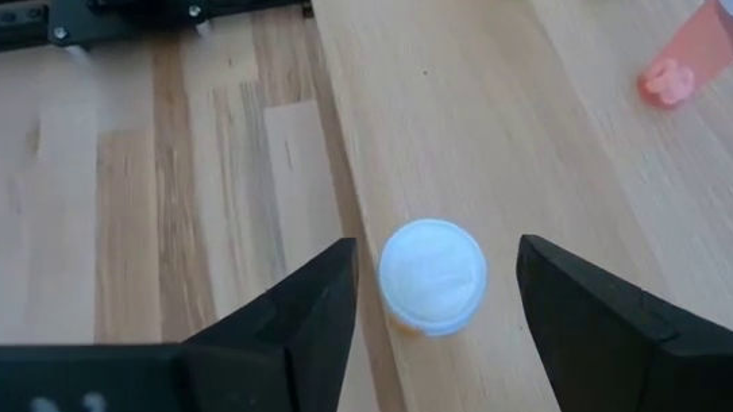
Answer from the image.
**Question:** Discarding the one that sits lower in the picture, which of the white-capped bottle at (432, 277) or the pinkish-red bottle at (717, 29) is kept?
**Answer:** The pinkish-red bottle

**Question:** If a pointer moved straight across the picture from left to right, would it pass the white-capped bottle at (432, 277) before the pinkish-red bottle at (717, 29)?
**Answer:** Yes

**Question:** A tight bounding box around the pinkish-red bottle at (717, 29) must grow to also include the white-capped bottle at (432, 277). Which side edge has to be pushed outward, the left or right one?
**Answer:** Left

